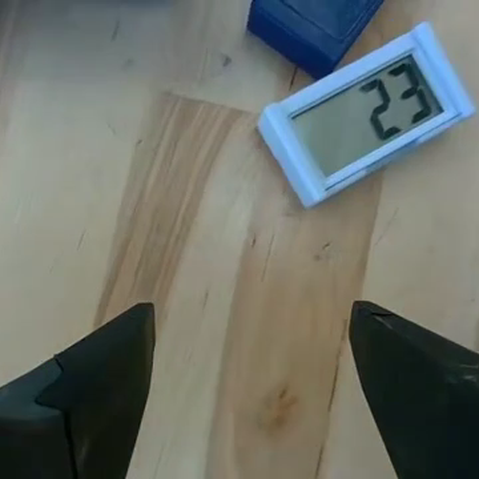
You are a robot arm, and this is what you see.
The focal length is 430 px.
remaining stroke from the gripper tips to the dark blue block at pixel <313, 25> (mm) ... 55
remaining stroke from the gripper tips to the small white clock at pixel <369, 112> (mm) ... 49
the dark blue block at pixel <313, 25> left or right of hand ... right
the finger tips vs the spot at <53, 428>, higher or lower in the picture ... higher
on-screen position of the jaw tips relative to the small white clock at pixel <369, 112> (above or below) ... below
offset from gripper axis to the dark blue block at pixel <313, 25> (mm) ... right by 20 / up by 74
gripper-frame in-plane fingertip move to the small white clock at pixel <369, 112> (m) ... right by 0.04 / up by 0.05
